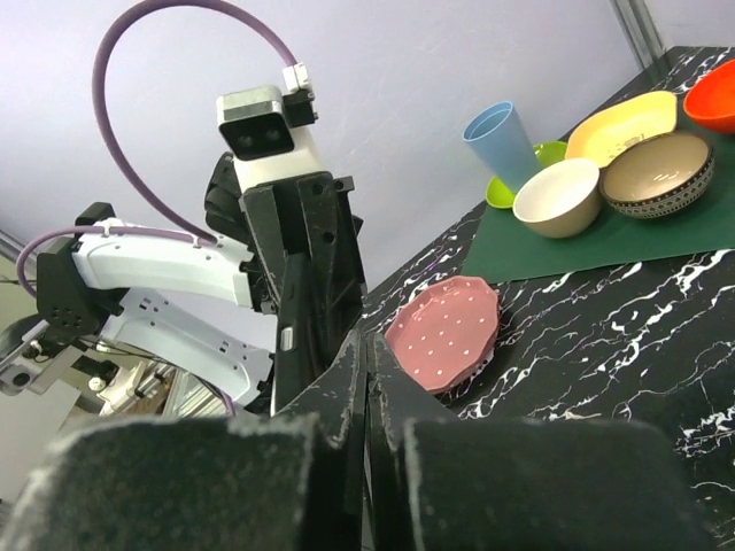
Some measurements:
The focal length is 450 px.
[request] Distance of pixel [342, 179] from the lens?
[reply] 305 millimetres
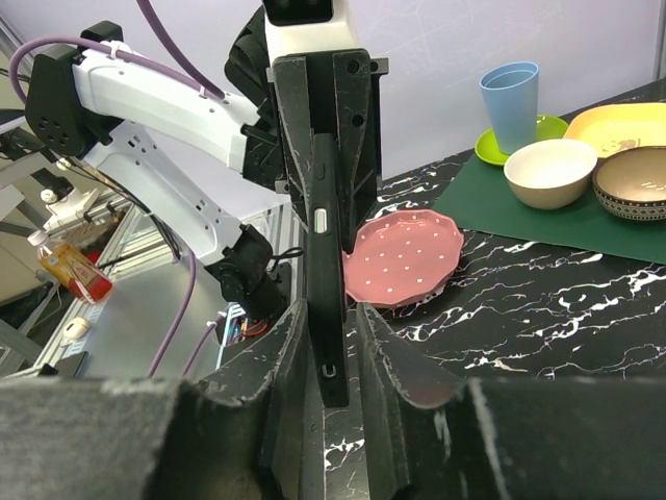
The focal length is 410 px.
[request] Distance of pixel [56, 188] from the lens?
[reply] 1295 millimetres
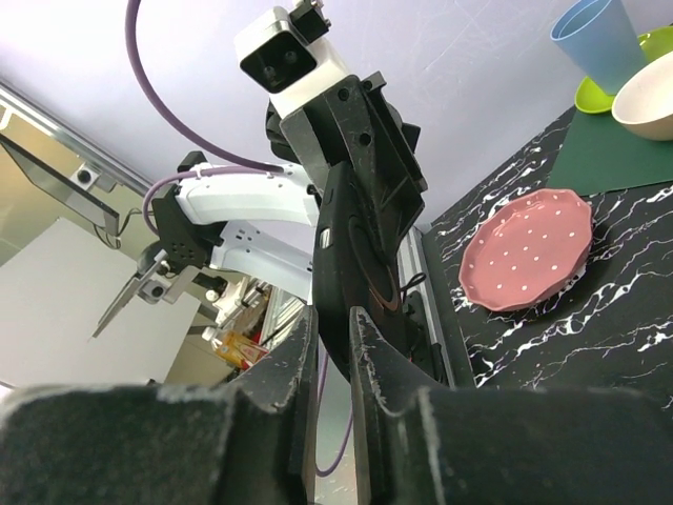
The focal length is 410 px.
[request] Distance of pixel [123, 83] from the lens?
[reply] 728 millimetres
